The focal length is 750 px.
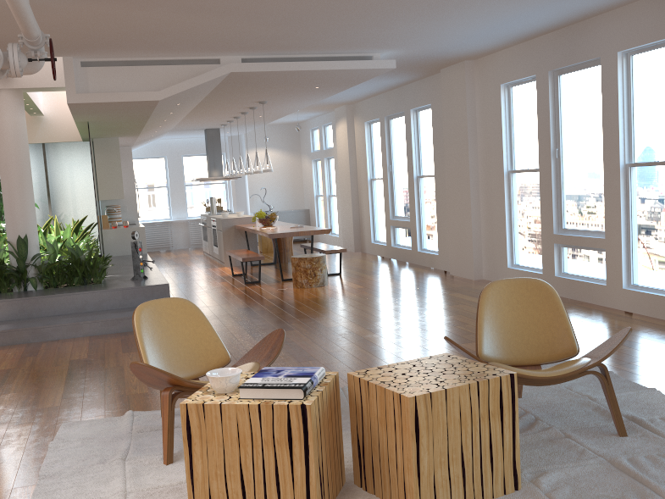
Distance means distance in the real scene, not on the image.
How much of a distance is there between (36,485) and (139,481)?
0.52 m

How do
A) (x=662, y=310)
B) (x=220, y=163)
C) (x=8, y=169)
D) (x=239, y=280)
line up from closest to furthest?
(x=662, y=310)
(x=8, y=169)
(x=239, y=280)
(x=220, y=163)

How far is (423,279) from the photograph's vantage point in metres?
9.86

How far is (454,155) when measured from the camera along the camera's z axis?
9698 mm

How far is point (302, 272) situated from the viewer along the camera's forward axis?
970 cm

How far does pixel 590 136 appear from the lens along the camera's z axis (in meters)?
7.33

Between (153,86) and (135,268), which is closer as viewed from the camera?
(153,86)

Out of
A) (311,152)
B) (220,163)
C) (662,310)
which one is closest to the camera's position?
(662,310)

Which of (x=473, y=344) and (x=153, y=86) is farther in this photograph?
(x=153, y=86)

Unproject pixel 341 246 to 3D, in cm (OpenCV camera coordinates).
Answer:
(19, -7, 1514)

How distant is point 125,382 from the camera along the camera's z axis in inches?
215

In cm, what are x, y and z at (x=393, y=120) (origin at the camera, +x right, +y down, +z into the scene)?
(98, -207, 1212)

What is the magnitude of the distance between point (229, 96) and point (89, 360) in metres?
4.55

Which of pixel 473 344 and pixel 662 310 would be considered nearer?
pixel 473 344

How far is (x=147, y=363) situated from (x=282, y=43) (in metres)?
4.14

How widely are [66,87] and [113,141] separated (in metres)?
4.86

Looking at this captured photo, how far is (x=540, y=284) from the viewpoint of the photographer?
4326 mm

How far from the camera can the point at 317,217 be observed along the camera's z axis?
1684 centimetres

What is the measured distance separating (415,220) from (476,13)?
5187 millimetres

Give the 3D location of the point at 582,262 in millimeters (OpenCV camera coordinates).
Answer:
(2523, 129, 7615)

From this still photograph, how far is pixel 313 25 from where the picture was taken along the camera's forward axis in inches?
258

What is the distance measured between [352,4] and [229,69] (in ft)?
7.13

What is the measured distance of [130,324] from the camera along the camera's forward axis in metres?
7.46
